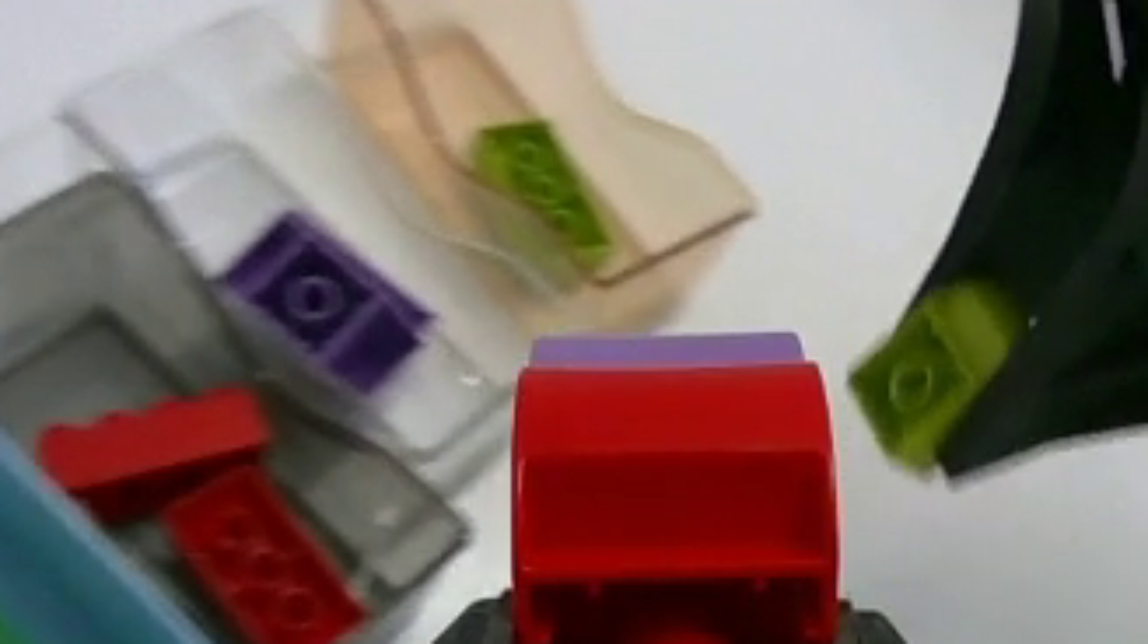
Input: Measured side to side, is the purple brick at <309, 288> larger than 14 millimetres? Answer yes or no.
Output: yes
Input: The red lego at <124, 463> is how far from the purple brick at <309, 288> (mm)?
Output: 76 millimetres
Input: Sanity check: how long is the purple brick at <309, 288> really (mm)?
Output: 61 millimetres
